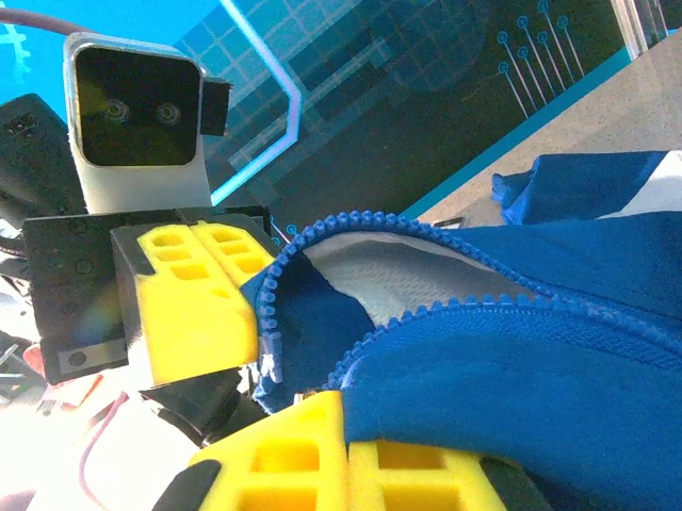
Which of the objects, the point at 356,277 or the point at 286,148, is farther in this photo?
the point at 286,148

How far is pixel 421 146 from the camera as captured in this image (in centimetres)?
69.7

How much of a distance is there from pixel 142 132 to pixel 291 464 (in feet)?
0.44

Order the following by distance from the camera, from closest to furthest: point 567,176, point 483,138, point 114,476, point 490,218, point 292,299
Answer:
point 292,299 → point 567,176 → point 490,218 → point 114,476 → point 483,138

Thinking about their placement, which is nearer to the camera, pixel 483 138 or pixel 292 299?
pixel 292 299

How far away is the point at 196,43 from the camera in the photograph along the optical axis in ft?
1.92

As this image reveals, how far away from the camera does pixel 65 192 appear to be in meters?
0.21

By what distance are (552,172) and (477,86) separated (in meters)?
0.28

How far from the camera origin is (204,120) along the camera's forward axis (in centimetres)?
16.9

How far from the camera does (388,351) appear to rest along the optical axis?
0.08 metres

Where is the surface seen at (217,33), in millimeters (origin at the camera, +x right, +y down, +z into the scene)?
(-176, -320, 584)

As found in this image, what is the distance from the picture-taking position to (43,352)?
0.515 feet

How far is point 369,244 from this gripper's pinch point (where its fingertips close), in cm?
4.8

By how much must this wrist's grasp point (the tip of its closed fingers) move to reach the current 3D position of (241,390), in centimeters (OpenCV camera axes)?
(-10.9, 10.4, 34.8)

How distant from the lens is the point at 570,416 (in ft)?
0.21

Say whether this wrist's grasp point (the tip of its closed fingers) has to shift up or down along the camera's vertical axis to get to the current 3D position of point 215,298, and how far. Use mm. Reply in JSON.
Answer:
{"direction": "up", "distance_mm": 24}

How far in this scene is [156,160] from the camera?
0.534 feet

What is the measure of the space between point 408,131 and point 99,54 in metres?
0.60

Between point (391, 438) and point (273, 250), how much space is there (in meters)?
0.10

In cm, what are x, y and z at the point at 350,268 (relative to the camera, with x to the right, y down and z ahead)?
(0.2, 0.3, 12.2)

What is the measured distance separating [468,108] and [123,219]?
25.32 inches

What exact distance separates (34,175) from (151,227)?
0.339 ft

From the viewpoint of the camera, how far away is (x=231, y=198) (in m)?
0.68

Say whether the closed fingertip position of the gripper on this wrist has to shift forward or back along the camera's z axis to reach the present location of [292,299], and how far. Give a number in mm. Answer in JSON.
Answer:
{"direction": "forward", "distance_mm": 22}

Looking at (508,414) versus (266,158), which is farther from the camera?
(266,158)

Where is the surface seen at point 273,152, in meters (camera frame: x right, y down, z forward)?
(-0.110, -0.170, 0.663)

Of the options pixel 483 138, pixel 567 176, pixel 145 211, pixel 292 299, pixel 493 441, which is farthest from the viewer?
pixel 483 138
